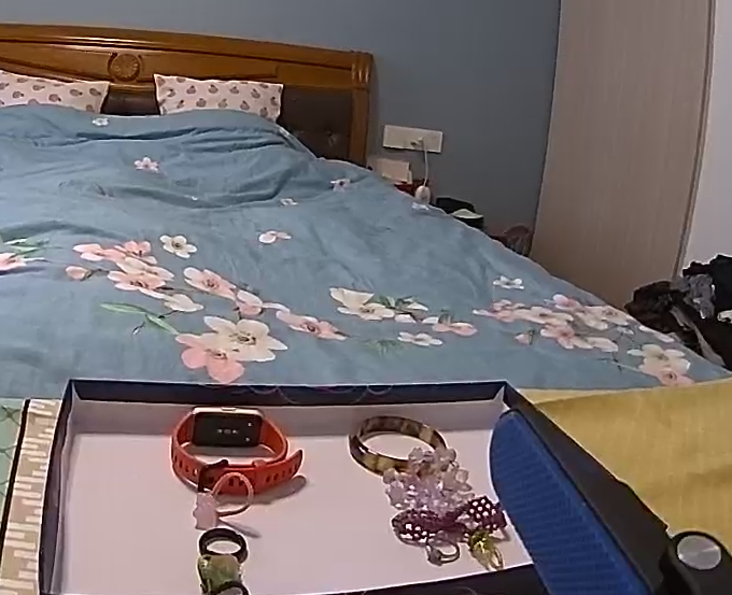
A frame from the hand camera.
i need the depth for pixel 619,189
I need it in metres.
Pixel 619,189 is at a depth of 2.361m.
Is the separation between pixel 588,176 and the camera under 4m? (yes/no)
Yes
